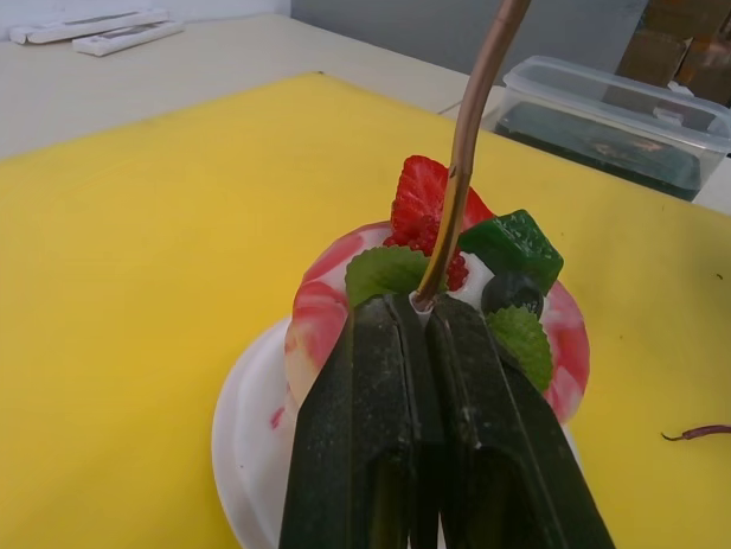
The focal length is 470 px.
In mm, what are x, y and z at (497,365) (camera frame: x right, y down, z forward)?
(19, 13, 67)

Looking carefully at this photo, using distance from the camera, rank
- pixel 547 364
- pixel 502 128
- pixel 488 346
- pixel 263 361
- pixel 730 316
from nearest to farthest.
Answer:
pixel 488 346, pixel 547 364, pixel 263 361, pixel 730 316, pixel 502 128

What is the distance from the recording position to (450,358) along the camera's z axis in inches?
2.65

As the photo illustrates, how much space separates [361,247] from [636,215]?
296 millimetres

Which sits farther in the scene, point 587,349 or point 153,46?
point 153,46

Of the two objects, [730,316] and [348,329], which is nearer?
[348,329]

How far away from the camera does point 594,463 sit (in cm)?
17.7

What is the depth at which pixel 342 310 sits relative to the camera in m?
0.113

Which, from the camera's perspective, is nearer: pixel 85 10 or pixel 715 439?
pixel 715 439

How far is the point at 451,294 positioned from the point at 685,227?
1.054 feet

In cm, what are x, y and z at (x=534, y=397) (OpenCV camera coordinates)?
(2.4, 1.7, 6.6)

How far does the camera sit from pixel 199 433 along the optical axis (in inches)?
6.51

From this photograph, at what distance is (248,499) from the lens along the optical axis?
136mm

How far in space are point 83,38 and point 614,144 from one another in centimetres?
57.7

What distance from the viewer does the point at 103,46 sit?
51.4 cm

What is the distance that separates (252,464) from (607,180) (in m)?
0.363

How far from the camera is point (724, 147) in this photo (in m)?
0.381

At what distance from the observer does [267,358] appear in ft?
0.563

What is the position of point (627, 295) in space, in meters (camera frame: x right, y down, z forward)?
(0.147, 0.012, 0.261)

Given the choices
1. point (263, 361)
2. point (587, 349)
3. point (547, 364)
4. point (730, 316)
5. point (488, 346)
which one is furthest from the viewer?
point (730, 316)

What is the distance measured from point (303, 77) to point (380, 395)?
1.583 ft

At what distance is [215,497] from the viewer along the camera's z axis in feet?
0.491
